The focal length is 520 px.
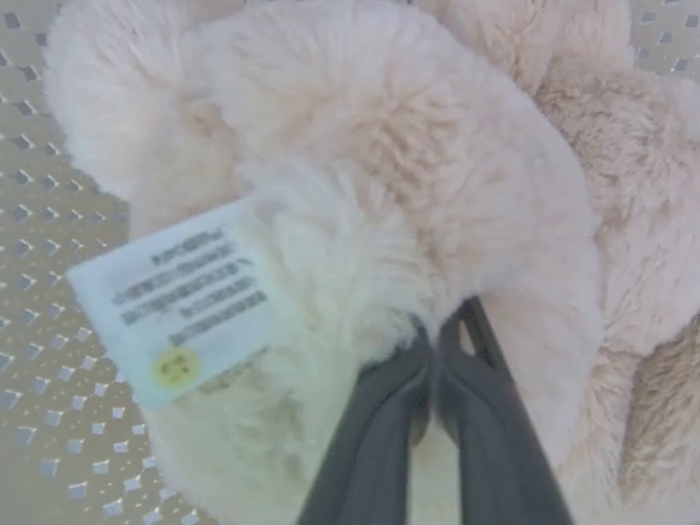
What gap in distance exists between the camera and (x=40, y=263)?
0.682 ft

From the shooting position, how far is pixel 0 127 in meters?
0.19

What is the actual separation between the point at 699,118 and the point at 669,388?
92mm

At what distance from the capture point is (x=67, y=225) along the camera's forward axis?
0.22 metres

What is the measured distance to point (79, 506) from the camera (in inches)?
7.30

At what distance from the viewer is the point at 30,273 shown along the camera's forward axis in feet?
0.67

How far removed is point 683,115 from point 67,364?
23.7cm

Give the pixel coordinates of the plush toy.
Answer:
(430, 157)

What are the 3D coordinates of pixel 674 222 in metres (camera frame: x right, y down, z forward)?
(0.100, -0.012, 0.145)

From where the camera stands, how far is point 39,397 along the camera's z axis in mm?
200

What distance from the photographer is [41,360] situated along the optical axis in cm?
20.6

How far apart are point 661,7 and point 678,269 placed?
0.11 m

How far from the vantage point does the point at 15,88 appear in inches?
7.56

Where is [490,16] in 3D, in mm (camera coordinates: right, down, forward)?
(40, -72, 144)

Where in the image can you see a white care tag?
[182, 298]

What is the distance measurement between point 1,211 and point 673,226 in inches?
8.71
